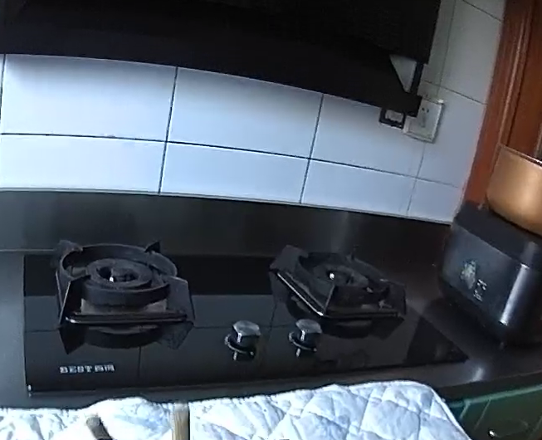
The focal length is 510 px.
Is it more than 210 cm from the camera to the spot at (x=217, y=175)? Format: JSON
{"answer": false}
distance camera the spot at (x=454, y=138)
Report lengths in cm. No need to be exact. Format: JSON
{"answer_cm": 132}
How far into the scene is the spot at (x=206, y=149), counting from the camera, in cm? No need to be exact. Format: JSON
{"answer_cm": 105}
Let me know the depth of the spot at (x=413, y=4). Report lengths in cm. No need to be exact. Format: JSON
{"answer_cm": 103}
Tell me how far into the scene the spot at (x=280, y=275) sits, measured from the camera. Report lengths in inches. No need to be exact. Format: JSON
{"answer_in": 40}
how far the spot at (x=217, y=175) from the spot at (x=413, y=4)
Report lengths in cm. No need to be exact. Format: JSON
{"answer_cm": 58}
